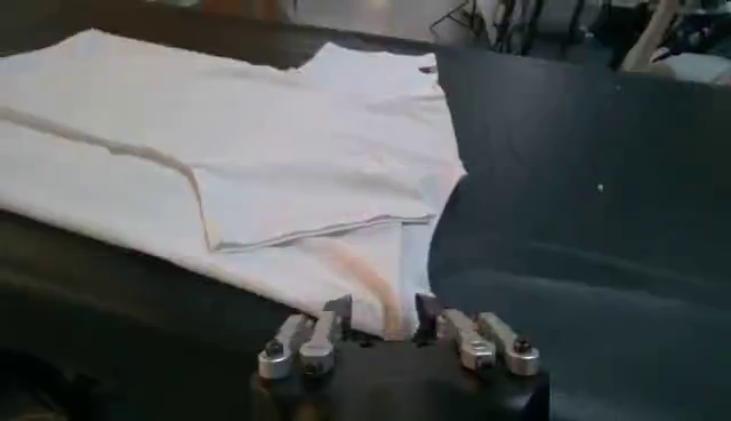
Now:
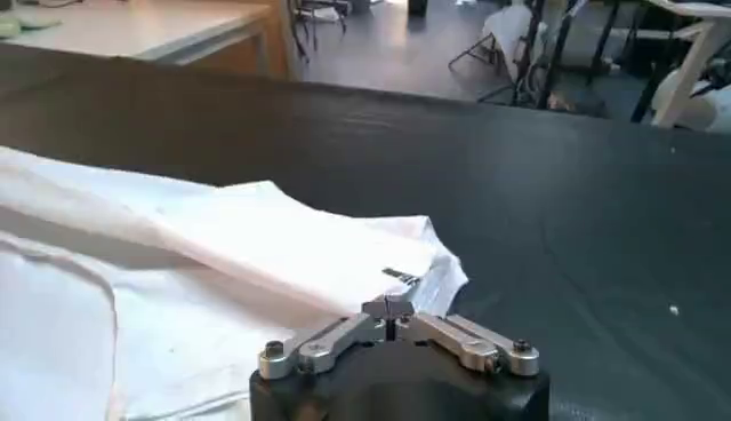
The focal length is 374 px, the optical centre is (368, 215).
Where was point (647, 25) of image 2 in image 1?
out of view
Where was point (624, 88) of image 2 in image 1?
[594, 56]
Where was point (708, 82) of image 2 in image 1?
[668, 49]
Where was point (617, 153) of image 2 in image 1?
[571, 86]
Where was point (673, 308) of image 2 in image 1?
[597, 185]
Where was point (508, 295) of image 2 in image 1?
[478, 176]
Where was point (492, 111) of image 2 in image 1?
[470, 52]
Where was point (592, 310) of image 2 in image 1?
[539, 186]
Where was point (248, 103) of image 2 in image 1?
[253, 39]
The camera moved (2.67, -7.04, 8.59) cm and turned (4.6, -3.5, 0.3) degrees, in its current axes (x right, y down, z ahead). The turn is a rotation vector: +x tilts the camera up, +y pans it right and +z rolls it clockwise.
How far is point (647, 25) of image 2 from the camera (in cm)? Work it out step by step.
In image 1: out of view, so can't triangulate
Depth ≈ 316.8 cm
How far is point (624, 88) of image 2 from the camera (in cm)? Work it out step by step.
In image 1: (594, 56)
Lens distortion: small
With the camera's turn undone = (594, 56) rotated by (-4.6, 3.5, -0.3) degrees = (618, 84)
Disparity in x = 618 − 624 = -6 px, too small to triangulate
Depth ≈ 293.3 cm
